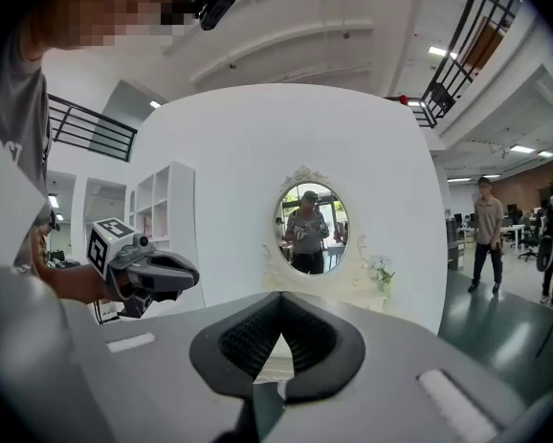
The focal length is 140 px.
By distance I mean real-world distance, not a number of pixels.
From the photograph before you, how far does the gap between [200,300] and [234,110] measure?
1.770 metres

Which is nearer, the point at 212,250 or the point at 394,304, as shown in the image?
the point at 394,304

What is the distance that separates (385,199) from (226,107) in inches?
61.07

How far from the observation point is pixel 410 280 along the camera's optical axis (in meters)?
0.638

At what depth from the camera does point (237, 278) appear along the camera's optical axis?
1.012m

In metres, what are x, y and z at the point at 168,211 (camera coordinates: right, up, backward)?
(-0.849, 0.070, -0.996)

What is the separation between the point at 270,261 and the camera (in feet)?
3.029

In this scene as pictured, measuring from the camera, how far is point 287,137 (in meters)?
0.922

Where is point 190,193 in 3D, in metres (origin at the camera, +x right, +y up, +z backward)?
(-0.785, 0.249, -1.205)

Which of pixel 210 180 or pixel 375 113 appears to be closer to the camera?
pixel 375 113

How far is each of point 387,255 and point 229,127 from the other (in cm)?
153.2

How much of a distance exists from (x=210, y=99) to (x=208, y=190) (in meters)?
1.118

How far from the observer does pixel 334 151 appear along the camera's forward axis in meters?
0.819

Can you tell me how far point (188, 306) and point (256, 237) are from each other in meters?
0.883

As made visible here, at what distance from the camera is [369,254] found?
72.9cm

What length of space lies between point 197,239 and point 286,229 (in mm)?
800

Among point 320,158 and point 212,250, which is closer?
point 320,158

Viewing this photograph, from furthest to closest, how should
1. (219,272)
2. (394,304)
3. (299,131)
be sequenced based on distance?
(219,272)
(299,131)
(394,304)

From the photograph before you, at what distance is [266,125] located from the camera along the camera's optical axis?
982 mm

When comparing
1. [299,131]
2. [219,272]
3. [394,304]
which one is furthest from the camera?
[219,272]

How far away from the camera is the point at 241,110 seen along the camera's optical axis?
3.525 feet

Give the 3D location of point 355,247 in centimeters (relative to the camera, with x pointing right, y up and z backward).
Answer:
(45.0, -15.1, -75.6)

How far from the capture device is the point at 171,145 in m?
1.390
